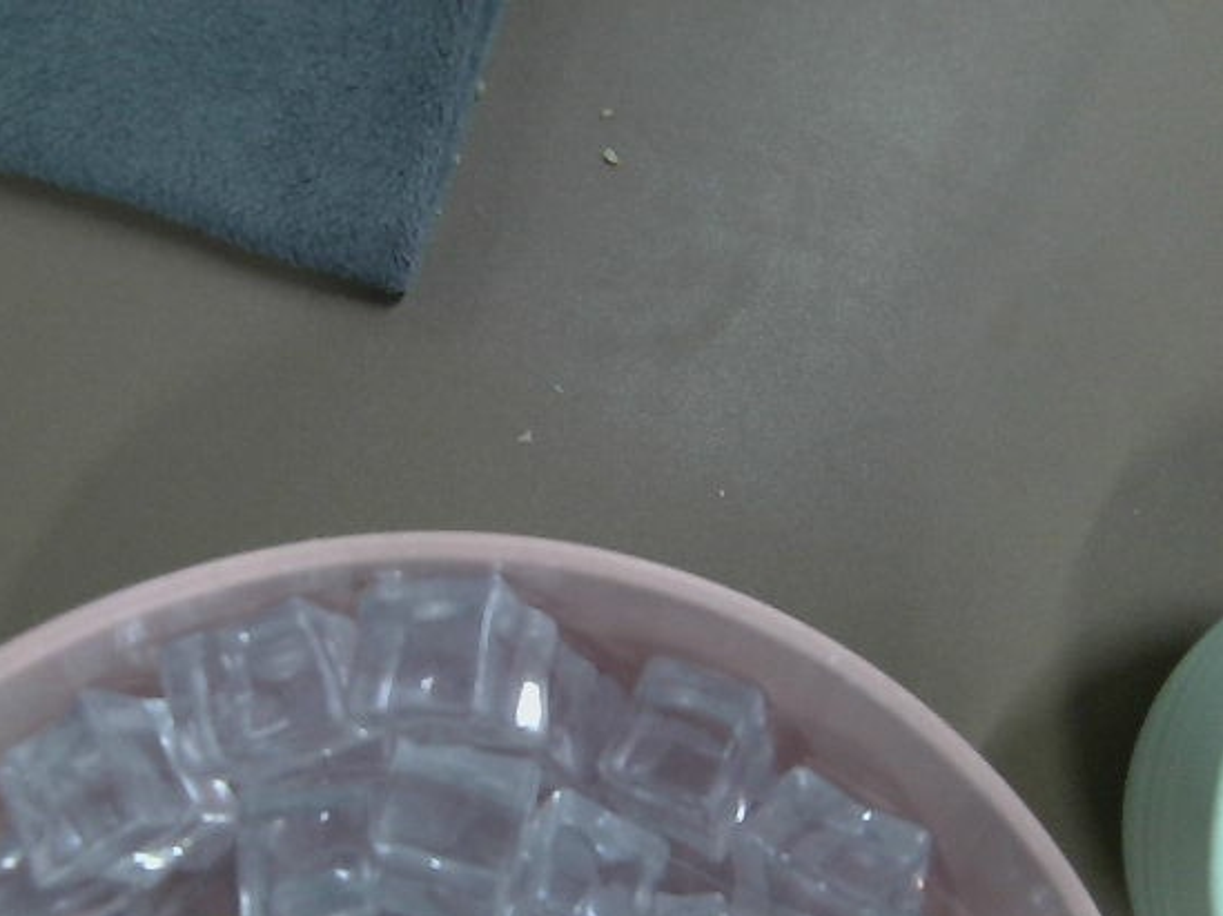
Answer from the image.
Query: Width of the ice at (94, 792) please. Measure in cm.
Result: 2.3 cm
